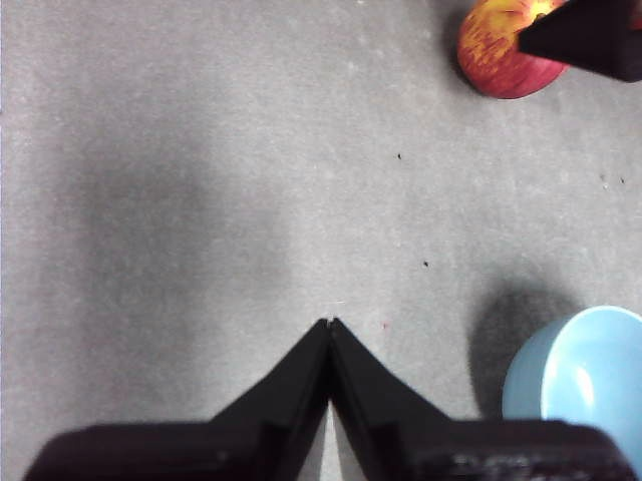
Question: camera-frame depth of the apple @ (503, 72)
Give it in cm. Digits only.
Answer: 30.4

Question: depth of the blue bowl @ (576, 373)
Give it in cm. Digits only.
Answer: 30.7

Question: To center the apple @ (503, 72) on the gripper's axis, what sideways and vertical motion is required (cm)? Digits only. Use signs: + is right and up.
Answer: 11.6, 7.0

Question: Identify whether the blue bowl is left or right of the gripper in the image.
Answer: right

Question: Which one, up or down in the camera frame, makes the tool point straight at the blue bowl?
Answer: down

